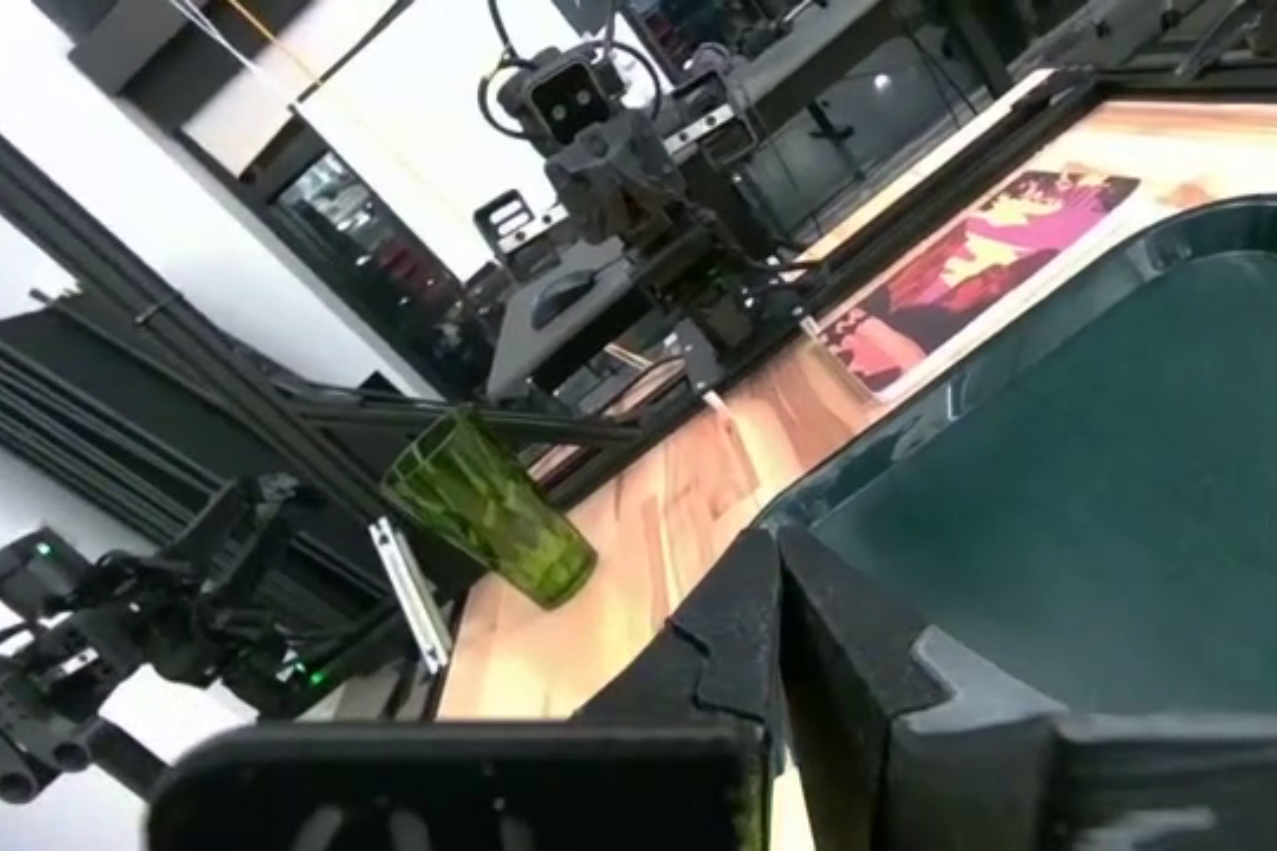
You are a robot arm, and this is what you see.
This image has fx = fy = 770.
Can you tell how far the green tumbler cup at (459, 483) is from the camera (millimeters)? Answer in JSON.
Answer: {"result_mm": 549}
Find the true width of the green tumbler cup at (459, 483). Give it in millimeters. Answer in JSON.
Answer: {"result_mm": 73}
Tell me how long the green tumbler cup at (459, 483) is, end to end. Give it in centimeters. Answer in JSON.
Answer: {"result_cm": 17}
